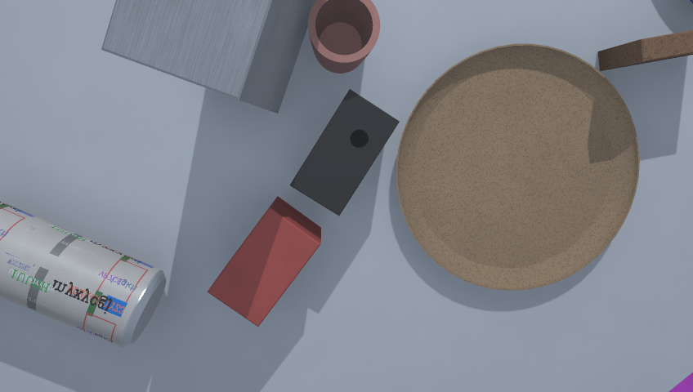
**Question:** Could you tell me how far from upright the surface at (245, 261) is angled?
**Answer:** ~90 deg.

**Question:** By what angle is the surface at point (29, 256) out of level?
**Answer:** ~31 deg.

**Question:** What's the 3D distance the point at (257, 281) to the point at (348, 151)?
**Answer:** ~9.6 cm.

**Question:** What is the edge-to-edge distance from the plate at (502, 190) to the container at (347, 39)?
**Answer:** ~4.5 cm.

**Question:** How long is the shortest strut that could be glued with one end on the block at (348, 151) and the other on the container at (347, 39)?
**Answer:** ~1.3 cm.

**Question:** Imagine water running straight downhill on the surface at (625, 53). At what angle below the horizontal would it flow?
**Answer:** ~90 deg.

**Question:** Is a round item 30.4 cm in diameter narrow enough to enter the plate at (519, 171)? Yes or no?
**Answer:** No.

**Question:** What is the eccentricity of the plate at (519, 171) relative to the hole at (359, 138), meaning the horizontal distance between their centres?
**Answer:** ~11.4 cm.

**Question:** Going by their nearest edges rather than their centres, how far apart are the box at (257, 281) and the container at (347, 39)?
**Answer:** ~9.1 cm.

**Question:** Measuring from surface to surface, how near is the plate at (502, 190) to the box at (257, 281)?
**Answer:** ~5.7 cm.

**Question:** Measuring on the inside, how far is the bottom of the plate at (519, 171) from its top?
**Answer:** ~1.0 cm.

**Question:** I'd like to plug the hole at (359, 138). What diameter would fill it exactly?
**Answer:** ~1.1 cm.

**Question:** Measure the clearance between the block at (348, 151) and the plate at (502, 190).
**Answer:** ~1.0 cm.

